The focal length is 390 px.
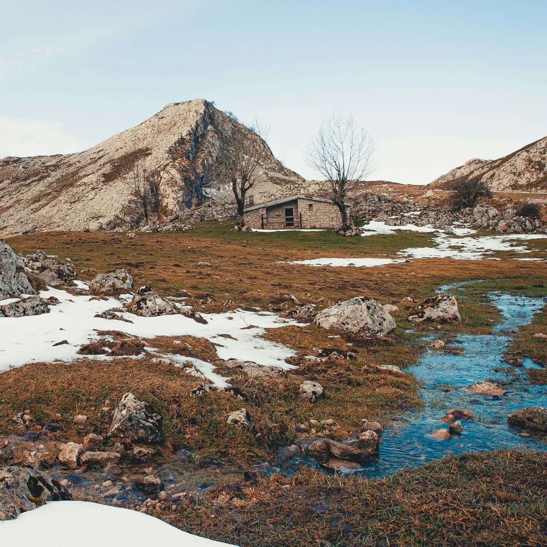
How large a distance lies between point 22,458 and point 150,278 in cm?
1825

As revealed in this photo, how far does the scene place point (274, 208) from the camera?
7156 cm

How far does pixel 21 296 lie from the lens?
15.0m

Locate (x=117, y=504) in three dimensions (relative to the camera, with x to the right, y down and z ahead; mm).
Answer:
(-2231, 3300, 5586)

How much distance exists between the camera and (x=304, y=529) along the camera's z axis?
200 inches

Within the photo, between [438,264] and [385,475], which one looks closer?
[385,475]

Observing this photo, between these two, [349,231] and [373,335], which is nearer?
[373,335]

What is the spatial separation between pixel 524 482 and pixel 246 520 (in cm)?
417

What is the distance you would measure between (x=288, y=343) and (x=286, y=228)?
57352 millimetres

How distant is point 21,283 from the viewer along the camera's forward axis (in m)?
15.6

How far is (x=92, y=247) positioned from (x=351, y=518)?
132 feet

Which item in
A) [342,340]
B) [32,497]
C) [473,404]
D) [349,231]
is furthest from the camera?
[349,231]

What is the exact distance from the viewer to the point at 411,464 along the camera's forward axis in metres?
7.04

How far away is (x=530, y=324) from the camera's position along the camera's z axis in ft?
58.7

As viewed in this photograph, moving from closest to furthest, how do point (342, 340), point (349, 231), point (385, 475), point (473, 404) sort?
point (385, 475), point (473, 404), point (342, 340), point (349, 231)

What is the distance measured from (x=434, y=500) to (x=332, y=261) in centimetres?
3743

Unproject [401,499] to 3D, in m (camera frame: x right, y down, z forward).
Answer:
(1.84, 3.25, 5.62)

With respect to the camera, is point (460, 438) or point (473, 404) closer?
point (460, 438)

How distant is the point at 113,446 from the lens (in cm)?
711

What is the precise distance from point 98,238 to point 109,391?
142ft

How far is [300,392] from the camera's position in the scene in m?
10.0

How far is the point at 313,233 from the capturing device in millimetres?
65000

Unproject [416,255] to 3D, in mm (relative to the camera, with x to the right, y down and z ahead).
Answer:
(17990, -2264, 49094)
